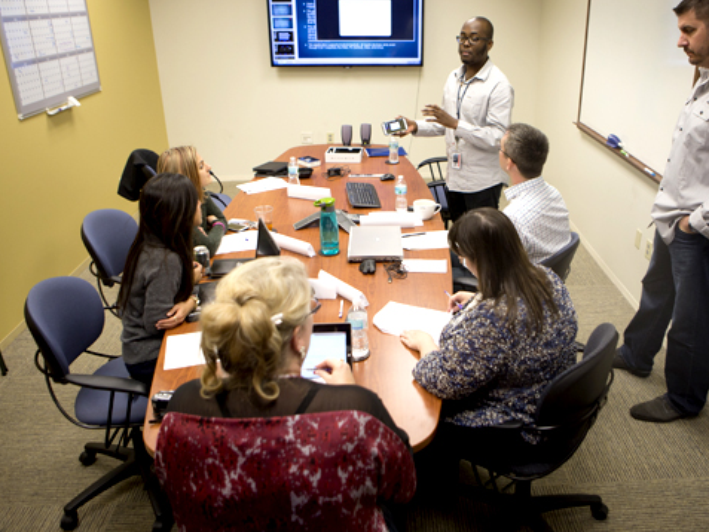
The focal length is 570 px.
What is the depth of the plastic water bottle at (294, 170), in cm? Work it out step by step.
Endpoints: (293, 156), (294, 184)
Physical size ≈ 17.5 cm
Size in the image = sqrt((294 - 293)^2 + (184 - 156)^2) = 28 px
Distance from the camera = focal length * physical size / size in the image = 570 * 17.5 / 28 = 356.2 cm
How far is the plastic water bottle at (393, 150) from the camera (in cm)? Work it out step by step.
Endpoints: (393, 136), (393, 164)
Physical size ≈ 19.8 cm
Size in the image = 164 - 136 = 28 px
Distance from the camera = focal length * physical size / size in the image = 570 * 19.8 / 28 = 403.1 cm
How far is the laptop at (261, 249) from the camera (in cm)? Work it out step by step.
Endpoints: (210, 275), (271, 236)
Physical size ≈ 30.3 cm
Size in the image = sqrt((271 - 210)^2 + (275 - 236)^2) = 72 px
Distance from the camera = focal length * physical size / size in the image = 570 * 30.3 / 72 = 239.9 cm
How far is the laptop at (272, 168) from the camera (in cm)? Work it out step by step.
Endpoints: (253, 168), (287, 170)
Physical size ≈ 23.6 cm
Size in the image = sqrt((287 - 253)^2 + (170 - 168)^2) = 34 px
Distance from the camera = focal length * physical size / size in the image = 570 * 23.6 / 34 = 395.6 cm
